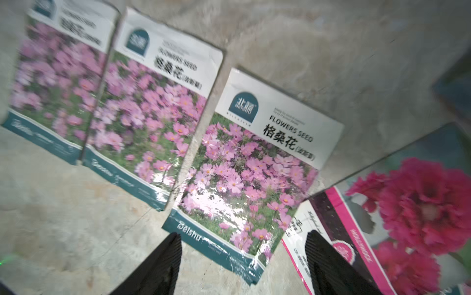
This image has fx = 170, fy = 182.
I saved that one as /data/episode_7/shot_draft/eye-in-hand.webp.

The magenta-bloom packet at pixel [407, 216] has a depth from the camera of 14.5 cm.
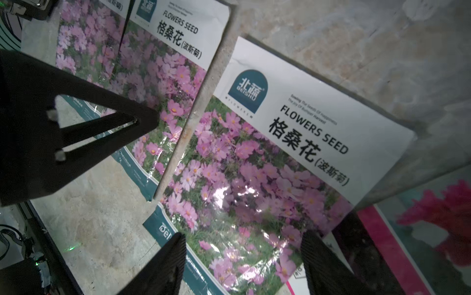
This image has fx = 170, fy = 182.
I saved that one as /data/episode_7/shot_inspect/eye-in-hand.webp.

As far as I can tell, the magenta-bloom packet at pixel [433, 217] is 7.8 cm from the camera.
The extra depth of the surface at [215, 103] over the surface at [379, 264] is 3.8 cm.
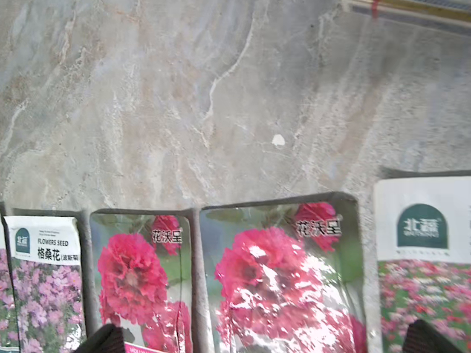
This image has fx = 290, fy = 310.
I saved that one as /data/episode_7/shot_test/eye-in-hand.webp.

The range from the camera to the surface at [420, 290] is 15.7 cm.
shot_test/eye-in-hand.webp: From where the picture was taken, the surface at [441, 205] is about 15.0 cm away.
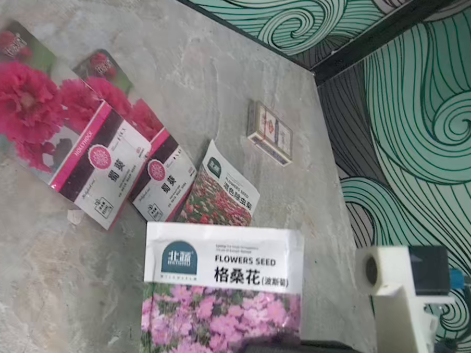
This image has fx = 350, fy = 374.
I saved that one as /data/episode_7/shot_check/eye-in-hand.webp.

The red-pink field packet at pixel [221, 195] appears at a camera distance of 46.1 cm.
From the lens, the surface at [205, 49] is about 54.4 cm away.
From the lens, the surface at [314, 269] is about 57.0 cm away.
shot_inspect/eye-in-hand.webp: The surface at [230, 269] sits 12.5 cm from the camera.
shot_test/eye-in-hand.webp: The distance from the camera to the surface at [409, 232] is 15.7 cm.
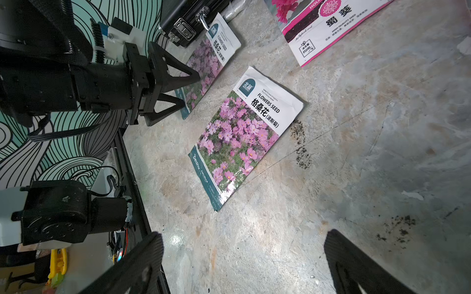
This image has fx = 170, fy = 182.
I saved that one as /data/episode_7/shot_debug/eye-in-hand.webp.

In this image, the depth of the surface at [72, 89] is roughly 19.0 cm.
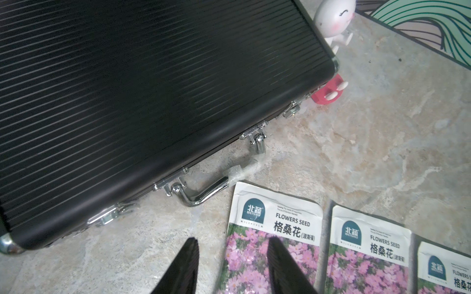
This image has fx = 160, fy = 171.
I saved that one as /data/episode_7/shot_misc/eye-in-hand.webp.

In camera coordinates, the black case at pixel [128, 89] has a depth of 13.4 cm.
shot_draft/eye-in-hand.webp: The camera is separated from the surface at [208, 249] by 17.6 cm.
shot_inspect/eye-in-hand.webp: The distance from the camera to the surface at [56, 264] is 26.3 cm.
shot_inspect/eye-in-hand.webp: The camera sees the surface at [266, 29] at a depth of 10.9 cm.
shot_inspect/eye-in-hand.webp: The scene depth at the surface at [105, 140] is 11.6 cm.
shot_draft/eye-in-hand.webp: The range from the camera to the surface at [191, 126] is 17.0 cm.
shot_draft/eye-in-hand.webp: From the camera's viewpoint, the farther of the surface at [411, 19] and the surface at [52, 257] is the surface at [52, 257].
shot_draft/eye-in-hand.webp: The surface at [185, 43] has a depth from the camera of 16.3 cm.
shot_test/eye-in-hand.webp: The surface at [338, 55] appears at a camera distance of 16.8 cm.
